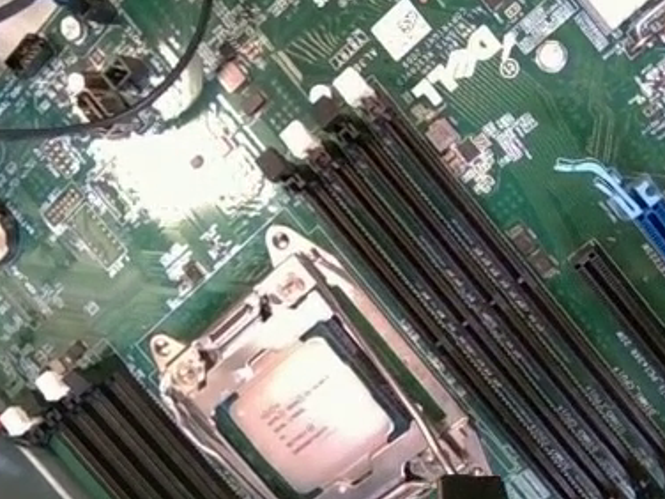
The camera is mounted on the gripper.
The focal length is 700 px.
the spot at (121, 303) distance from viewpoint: 24 centimetres.
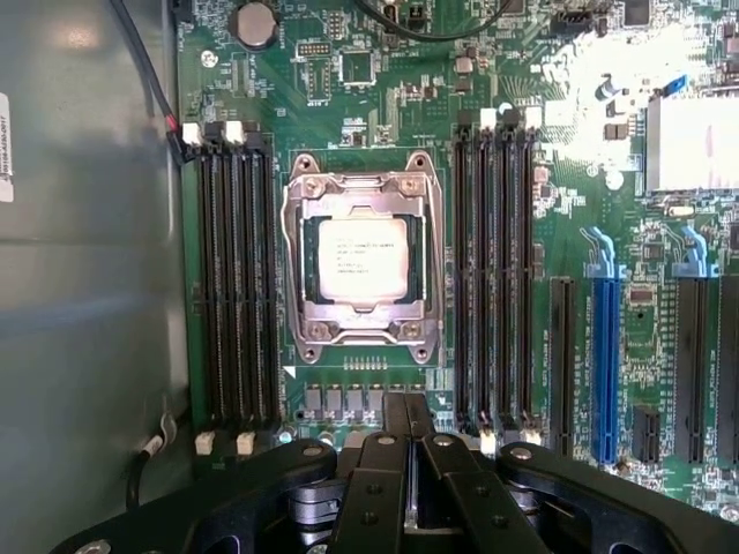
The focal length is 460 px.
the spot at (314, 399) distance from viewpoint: 22 centimetres.
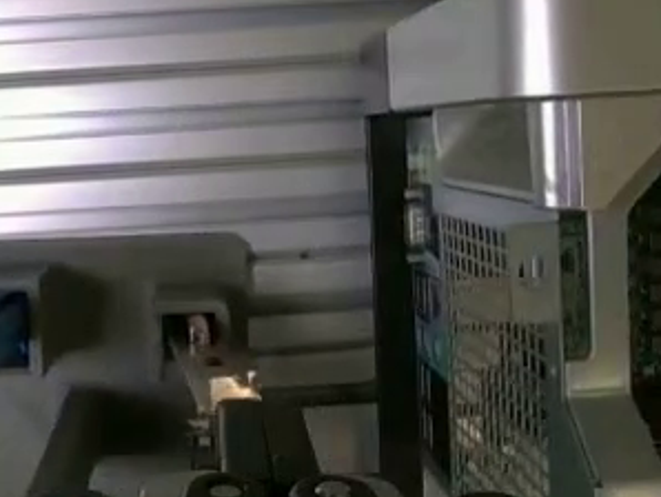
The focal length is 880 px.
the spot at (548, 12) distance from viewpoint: 20 centimetres.
